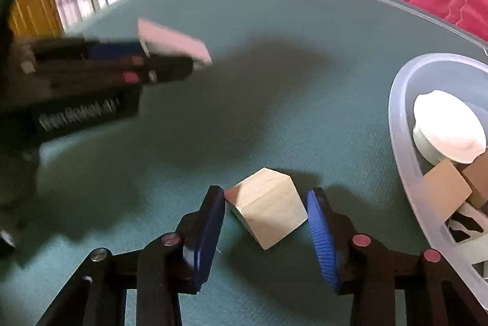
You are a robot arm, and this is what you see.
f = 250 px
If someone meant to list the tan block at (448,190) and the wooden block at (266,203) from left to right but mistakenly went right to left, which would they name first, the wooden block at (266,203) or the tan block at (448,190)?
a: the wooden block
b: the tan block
b
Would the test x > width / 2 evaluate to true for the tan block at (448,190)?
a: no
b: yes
b
